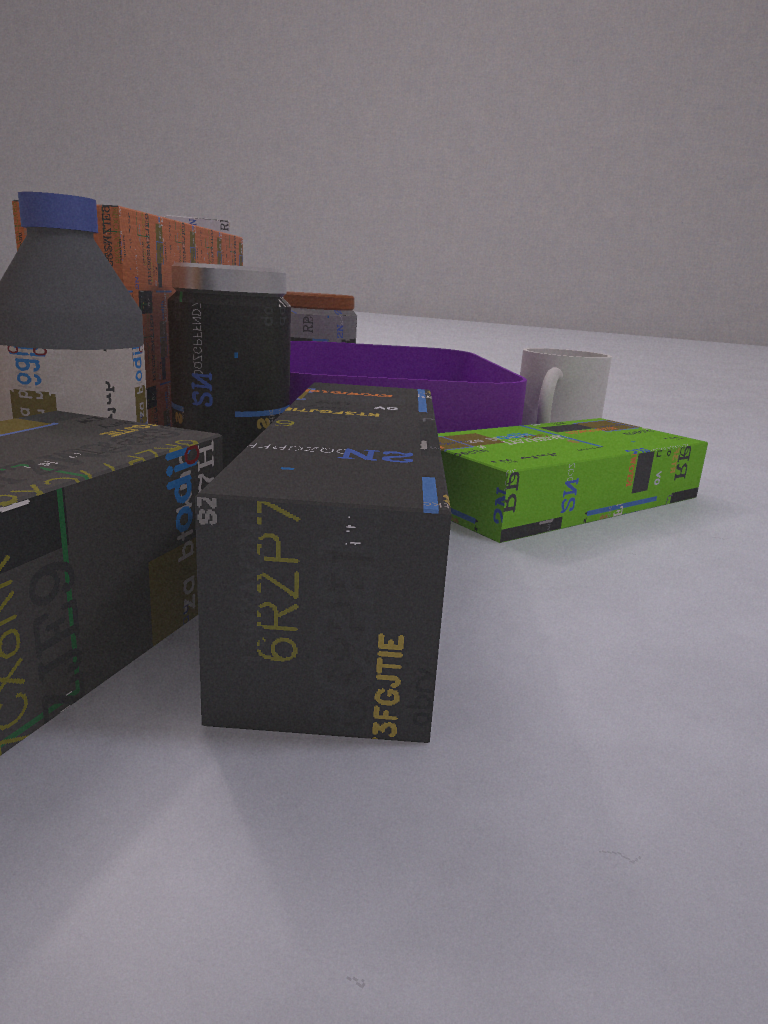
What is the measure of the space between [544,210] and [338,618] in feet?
9.329

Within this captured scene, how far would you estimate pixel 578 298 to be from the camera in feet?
8.810

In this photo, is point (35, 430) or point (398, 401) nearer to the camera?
point (35, 430)

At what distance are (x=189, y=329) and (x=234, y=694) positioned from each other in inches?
9.44

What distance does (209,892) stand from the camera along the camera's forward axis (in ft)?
0.460

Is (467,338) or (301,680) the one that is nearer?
(301,680)

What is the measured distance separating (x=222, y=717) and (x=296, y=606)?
41 millimetres

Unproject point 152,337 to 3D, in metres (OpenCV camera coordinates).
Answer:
(-0.135, -0.101, 0.394)

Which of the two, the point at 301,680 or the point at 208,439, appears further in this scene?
the point at 208,439

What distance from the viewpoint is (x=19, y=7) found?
3.779 m

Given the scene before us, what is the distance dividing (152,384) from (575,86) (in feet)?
8.927

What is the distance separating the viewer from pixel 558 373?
1.667 feet

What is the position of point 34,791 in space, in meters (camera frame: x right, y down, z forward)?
(-0.085, 0.068, 0.164)

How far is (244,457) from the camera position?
0.207 m

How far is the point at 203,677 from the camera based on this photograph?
0.186m

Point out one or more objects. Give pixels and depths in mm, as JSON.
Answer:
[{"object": "box", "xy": [564, 474], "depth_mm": 360}]

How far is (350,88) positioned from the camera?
2940 millimetres

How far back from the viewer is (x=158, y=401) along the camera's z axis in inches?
16.14
